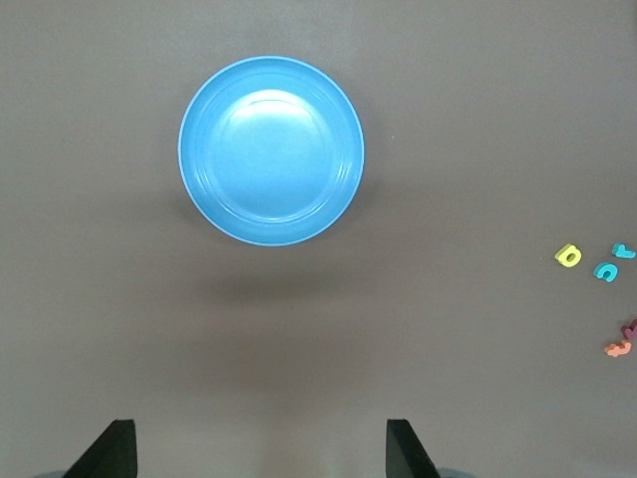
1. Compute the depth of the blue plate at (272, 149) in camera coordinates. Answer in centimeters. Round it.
In this image, the depth of the blue plate at (272, 149) is roughly 47 cm.
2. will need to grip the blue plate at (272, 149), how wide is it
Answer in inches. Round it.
The blue plate at (272, 149) has a width of 8 in.
